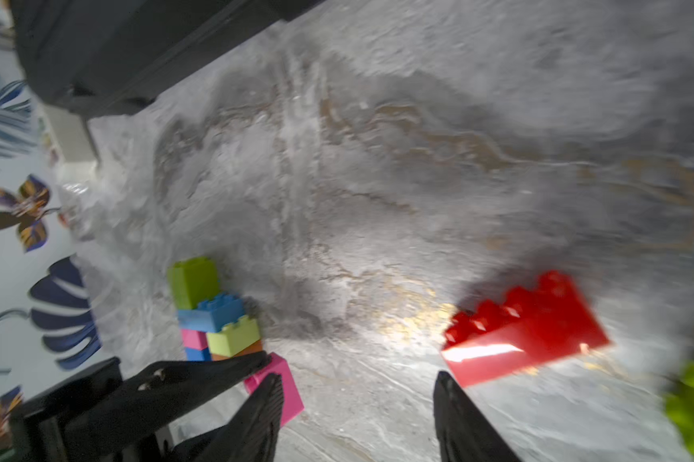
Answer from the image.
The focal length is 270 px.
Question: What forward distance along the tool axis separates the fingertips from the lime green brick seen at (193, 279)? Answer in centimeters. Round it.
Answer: About 15 centimeters

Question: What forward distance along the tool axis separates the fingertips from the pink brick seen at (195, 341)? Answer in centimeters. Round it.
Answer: About 13 centimeters

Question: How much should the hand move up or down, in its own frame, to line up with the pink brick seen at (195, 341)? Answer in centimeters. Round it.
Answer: 11 centimeters down

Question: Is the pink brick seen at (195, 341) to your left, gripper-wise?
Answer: Yes

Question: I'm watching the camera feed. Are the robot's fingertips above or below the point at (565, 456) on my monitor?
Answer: Above

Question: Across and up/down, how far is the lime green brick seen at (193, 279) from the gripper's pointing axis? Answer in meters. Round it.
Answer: 0.16 meters left, then 0.06 meters down

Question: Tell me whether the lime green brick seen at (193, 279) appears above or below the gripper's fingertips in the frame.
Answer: Above

